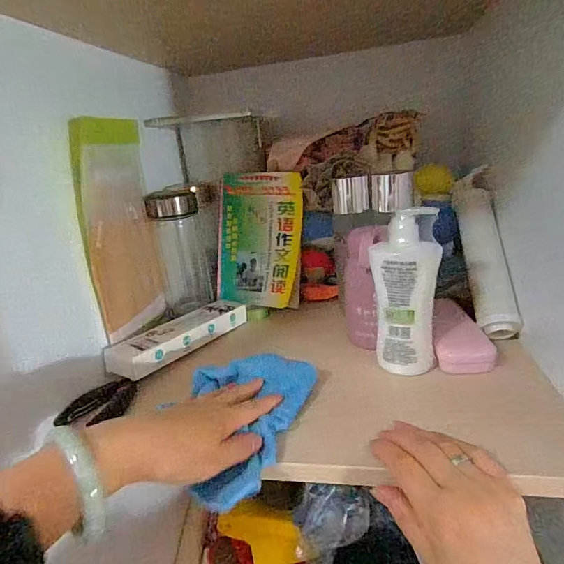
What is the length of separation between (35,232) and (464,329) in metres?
0.46

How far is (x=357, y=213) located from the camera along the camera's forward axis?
19.97 inches

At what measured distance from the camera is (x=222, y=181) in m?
0.61

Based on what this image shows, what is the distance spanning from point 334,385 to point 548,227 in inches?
10.22

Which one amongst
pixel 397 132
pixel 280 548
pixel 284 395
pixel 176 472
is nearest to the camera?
pixel 176 472

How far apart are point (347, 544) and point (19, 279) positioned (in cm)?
48.8

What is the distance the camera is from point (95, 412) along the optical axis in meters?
0.40

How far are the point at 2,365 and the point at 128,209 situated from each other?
9.10 inches

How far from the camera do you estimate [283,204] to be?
0.58m

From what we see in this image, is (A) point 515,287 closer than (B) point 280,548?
Yes

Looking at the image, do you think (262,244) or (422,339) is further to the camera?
(262,244)

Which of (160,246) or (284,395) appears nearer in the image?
(284,395)

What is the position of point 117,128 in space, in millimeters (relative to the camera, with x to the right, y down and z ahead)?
(-201, -188, 483)

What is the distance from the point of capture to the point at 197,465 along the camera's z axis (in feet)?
0.90

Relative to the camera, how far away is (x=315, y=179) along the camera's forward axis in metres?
0.55

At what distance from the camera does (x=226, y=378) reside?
1.328ft

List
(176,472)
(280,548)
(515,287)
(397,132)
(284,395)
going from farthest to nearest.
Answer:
(397,132), (280,548), (515,287), (284,395), (176,472)

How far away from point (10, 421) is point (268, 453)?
0.23 metres

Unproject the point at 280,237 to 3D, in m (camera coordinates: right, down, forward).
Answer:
(-0.003, -0.065, 0.582)

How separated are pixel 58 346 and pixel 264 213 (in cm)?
32.4

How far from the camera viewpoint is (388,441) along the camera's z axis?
308 millimetres

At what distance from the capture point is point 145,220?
1.768 ft

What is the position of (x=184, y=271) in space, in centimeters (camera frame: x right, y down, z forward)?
(-14.7, -1.6, 59.6)
